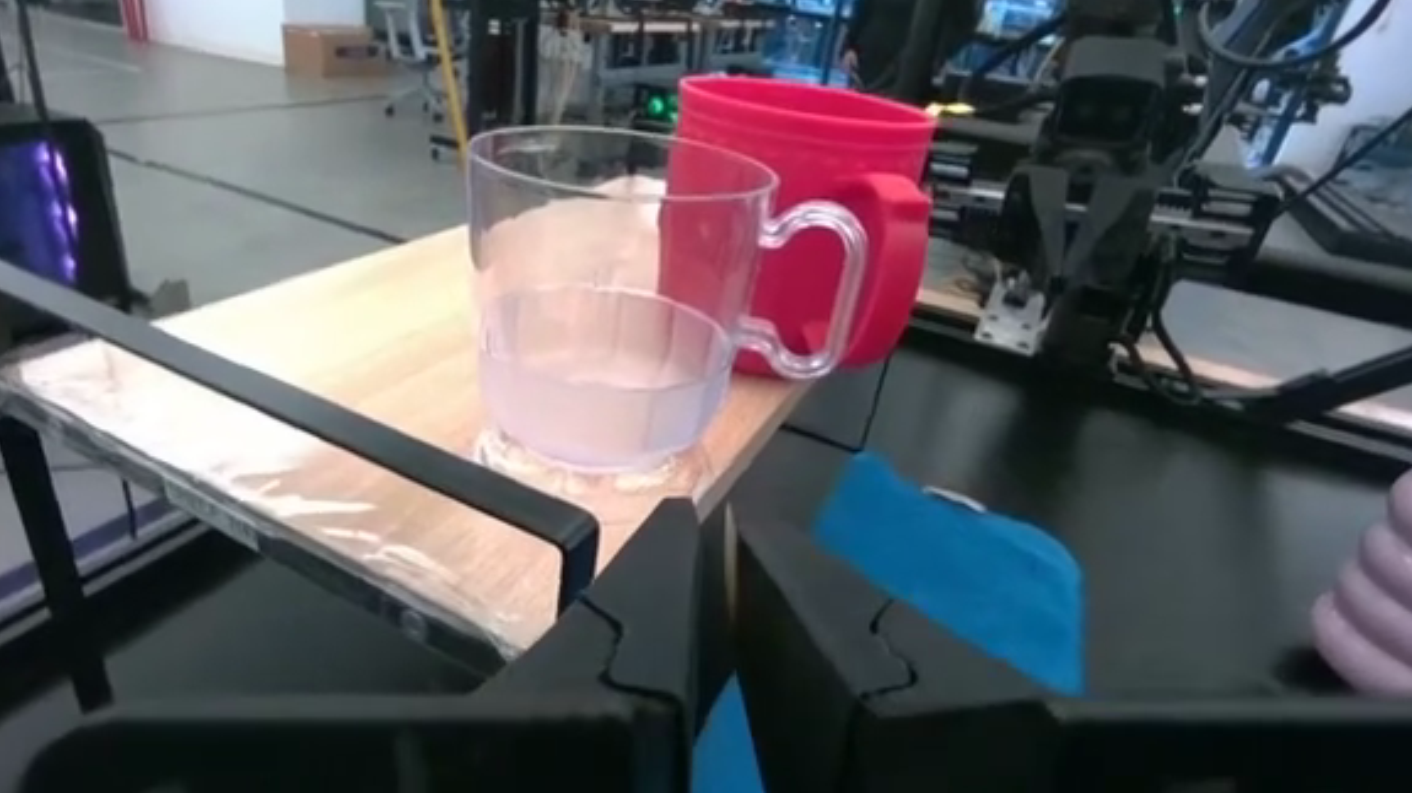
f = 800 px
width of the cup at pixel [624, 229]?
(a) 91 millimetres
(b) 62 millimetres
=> a
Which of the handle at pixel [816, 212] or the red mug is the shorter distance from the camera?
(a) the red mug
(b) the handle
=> b
